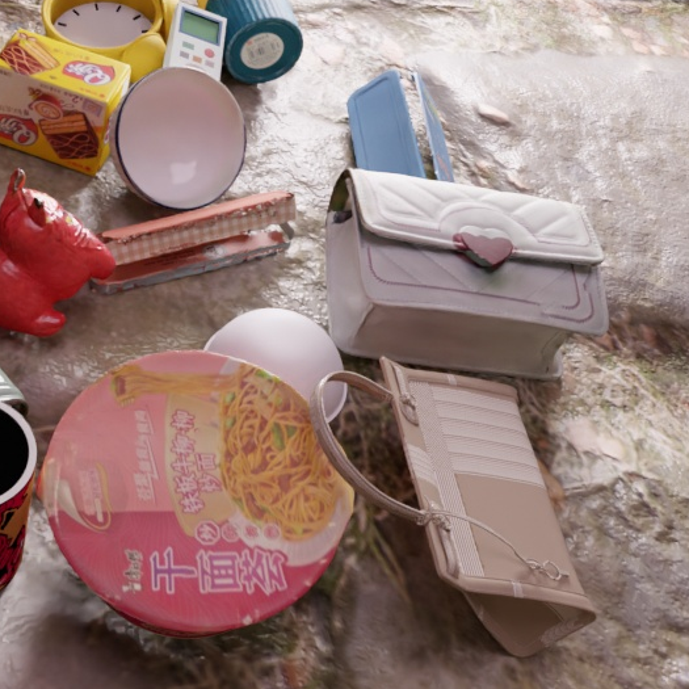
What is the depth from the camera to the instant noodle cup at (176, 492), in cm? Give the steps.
Opposite edges: (38, 492), (354, 492)
Real size across the view ≈ 19.2 cm
Size in pixels = 354 − 38 = 316 px
Focal length ≈ 1200 px
Distance from the camera = focal length × real size ÷ size in pixels = 1200 × 19.2 ÷ 316 = 72.9 cm
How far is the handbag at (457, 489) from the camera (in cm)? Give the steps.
Opposite edges: (334, 372), (578, 631)
Real size across the view ≈ 22.3 cm
Size in pixels = √((578 − 334)² + (631 − 372)²) = 356 px
Distance from the camera = focal length × real size ÷ size in pixels = 1200 × 22.3 ÷ 356 = 75.2 cm
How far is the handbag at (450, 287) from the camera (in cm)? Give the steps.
Opposite edges: (325, 260), (607, 303)
Real size across the view ≈ 21.9 cm
Size in pixels = √((607 − 325)² + (303 − 260)²) = 285 px
Distance from the camera = focal length × real size ÷ size in pixels = 1200 × 21.9 ÷ 285 = 92.2 cm
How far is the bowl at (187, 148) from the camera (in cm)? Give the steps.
Opposite edges: (179, 67), (179, 210)
Real size across the view ≈ 12.0 cm
Size in pixels = 210 − 67 = 143 px
Distance from the camera = focal length × real size ÷ size in pixels = 1200 × 12.0 ÷ 143 = 100.7 cm
